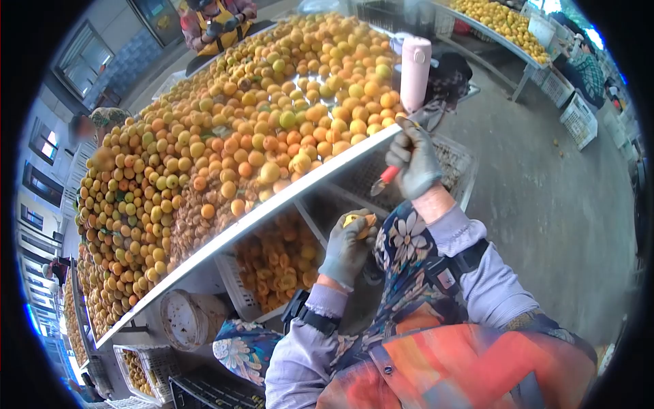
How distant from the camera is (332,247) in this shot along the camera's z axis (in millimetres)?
340

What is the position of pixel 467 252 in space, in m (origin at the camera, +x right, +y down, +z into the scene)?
(0.194, 0.060, 0.253)

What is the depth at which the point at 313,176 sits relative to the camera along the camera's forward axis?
428mm

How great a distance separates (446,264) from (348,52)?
2.360 ft

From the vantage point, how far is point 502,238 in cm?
72.6

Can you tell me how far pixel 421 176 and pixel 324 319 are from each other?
0.843 feet

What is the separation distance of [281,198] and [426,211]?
0.28 m

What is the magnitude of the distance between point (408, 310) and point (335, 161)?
33.7 centimetres

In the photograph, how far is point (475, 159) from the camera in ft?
1.87

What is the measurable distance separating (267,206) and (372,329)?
34.6 centimetres

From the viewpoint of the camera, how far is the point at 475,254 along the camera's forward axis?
0.806 ft

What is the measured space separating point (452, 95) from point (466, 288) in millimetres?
470

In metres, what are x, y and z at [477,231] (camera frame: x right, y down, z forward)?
(0.212, 0.030, 0.253)

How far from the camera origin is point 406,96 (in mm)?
435

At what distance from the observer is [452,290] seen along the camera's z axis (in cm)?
27.0

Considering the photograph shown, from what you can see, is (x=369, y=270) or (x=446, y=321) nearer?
(x=446, y=321)

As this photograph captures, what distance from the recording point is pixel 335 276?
0.31 metres

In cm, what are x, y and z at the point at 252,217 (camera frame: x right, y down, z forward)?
(-17.0, 1.3, 42.3)

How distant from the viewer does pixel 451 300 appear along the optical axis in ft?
1.15
